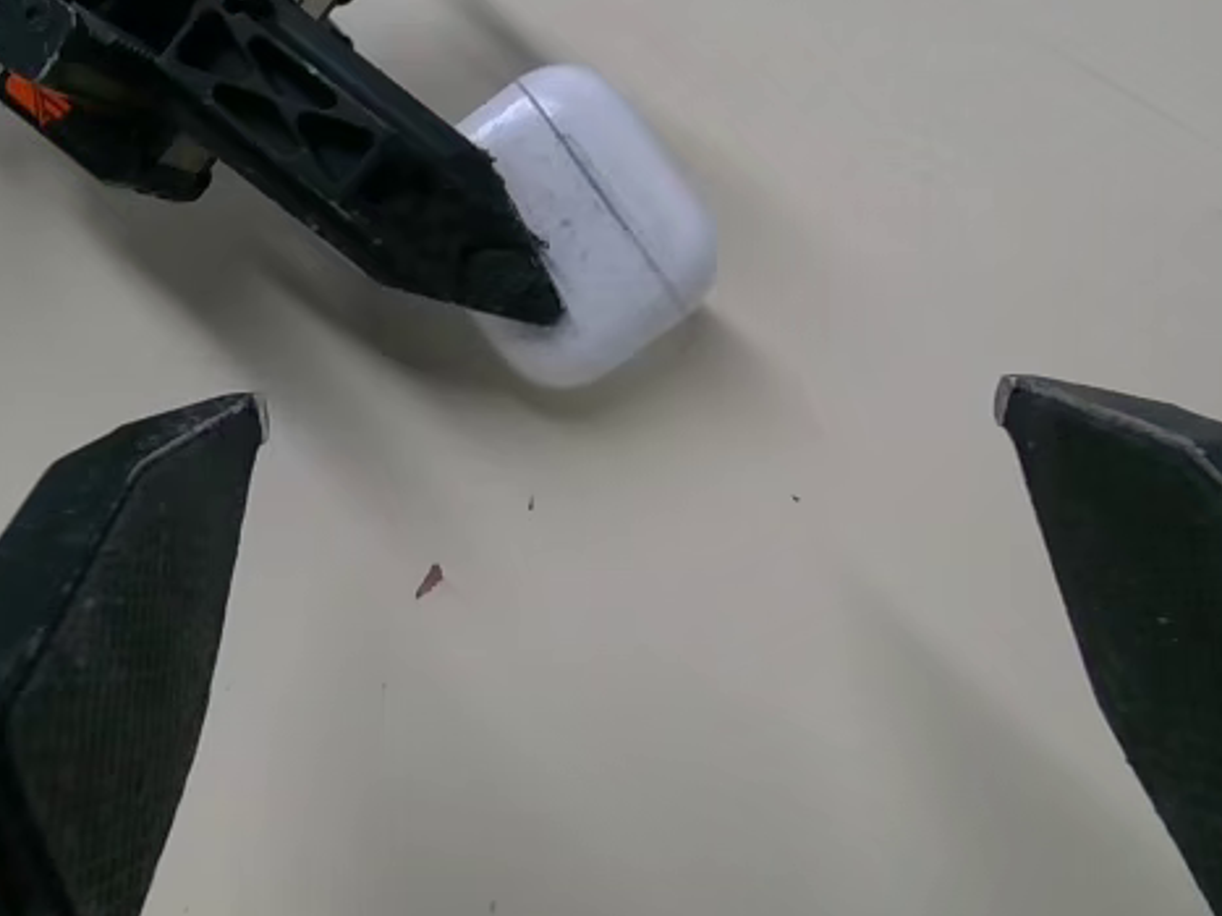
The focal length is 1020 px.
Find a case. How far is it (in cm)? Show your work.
Location: (597, 226)
Edges: (480, 109), (646, 344)
Size in pixels = √((646 - 480)² + (344 - 109)²) = 288 px
Real size ≈ 5.4 cm
Depth = focal length × real size / size in pixels = 1020 × 5.4 / 288 = 19.1 cm
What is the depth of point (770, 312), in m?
0.23
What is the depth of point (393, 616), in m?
0.18
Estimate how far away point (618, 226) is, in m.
0.19
